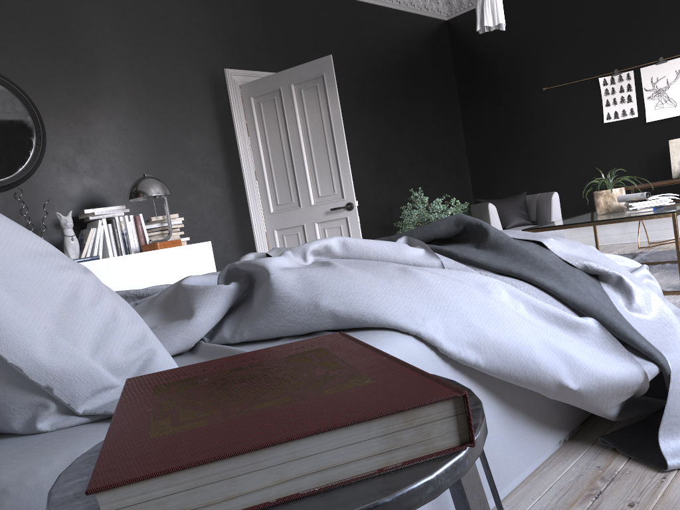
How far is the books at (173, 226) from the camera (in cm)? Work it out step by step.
Opposite edges: (146, 226), (183, 225)
Physical size: about 31.5 cm
Apparent size = sqrt((183 - 146)^2 + (226 - 225)^2) = 37 px
Focal length: about 590 px
Distance = focal length * physical size / apparent size = 590 * 31.5 / 37 = 502.3 cm
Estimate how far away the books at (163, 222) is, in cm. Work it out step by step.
Opposite edges: (148, 224), (184, 220)
Physical size: about 30.5 cm
Apparent size = sqrt((184 - 148)^2 + (224 - 220)^2) = 36 px
Distance = focal length * physical size / apparent size = 590 * 30.5 / 36 = 499.9 cm
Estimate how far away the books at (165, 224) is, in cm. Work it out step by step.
Opposite edges: (145, 226), (183, 222)
Physical size: about 31.7 cm
Apparent size = sqrt((183 - 145)^2 + (226 - 222)^2) = 38 px
Distance = focal length * physical size / apparent size = 590 * 31.7 / 38 = 492.2 cm
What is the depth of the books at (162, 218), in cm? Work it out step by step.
Opposite edges: (145, 220), (179, 216)
Physical size: about 28.3 cm
Apparent size = sqrt((179 - 145)^2 + (220 - 216)^2) = 34 px
Distance = focal length * physical size / apparent size = 590 * 28.3 / 34 = 491.1 cm
